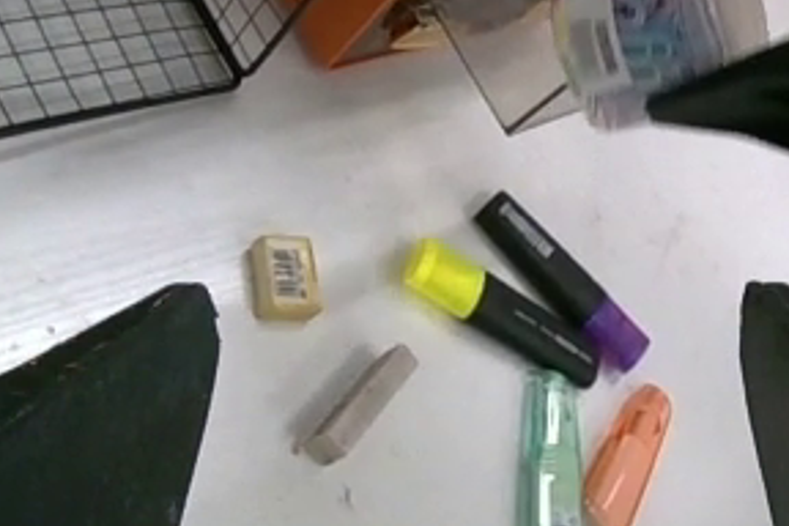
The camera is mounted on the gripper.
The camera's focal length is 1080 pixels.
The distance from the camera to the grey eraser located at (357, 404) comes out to 41.4 cm.
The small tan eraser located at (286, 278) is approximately 2.7 cm in width.
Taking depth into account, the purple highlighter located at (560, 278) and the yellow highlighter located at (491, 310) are 4.9 cm apart.
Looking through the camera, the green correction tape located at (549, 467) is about 46.1 cm away.
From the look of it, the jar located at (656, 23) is 33.0 cm from the camera.
